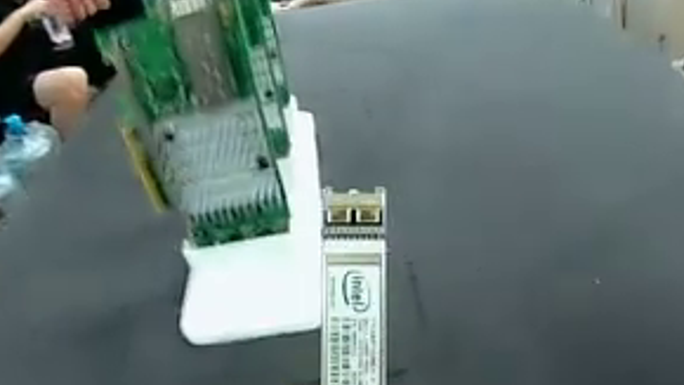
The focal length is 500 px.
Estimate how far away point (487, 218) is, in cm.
28.8
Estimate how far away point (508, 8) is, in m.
0.62
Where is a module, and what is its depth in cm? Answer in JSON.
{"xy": [199, 62], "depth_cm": 19.0}
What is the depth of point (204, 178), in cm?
22.3
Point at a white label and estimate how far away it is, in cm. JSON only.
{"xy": [352, 282], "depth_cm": 10.9}
